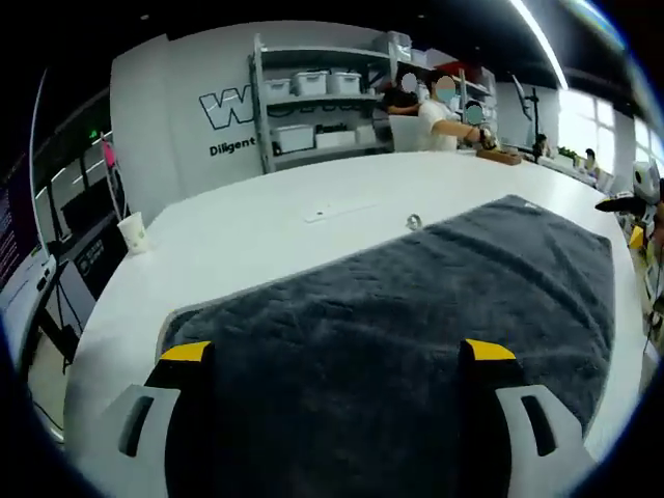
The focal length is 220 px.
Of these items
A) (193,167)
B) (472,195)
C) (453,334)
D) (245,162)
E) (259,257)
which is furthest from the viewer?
(245,162)

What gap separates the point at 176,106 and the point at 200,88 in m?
0.32

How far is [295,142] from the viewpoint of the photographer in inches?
80.20

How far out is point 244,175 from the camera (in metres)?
2.27

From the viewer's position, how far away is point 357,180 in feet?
1.97

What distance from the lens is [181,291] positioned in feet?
0.76

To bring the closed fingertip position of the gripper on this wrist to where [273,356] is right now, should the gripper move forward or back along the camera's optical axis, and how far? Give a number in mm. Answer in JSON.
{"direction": "forward", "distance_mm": 24}

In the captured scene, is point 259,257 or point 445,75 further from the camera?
point 445,75

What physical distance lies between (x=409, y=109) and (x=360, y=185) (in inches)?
69.44

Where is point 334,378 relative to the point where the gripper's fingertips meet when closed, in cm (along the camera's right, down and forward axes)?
(0.1, 3.7, 0.7)

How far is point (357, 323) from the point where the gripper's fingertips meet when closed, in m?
0.05

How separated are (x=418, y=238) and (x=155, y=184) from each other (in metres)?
2.47

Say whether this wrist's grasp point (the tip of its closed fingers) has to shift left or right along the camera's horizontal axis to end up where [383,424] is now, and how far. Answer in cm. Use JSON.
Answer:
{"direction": "right", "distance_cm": 3.0}

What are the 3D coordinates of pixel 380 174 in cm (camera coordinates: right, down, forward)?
(13.4, -22.6, 63.8)

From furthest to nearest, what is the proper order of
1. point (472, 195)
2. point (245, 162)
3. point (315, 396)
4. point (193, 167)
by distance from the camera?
point (245, 162), point (193, 167), point (472, 195), point (315, 396)

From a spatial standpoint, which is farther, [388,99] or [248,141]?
[248,141]

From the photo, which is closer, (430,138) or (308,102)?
(430,138)

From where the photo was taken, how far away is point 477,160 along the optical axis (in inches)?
36.39

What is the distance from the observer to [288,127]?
1925 mm

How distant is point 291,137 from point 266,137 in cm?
37.0

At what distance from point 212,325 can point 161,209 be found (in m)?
2.39

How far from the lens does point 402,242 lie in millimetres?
277

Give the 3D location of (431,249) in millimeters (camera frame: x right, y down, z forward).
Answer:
(117, 1, 256)

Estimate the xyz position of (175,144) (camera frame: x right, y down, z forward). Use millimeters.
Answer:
(-1715, -1109, 1680)

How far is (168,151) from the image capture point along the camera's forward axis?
158.3 centimetres

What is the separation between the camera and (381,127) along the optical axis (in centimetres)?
237.1

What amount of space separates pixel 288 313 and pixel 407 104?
2.26 m
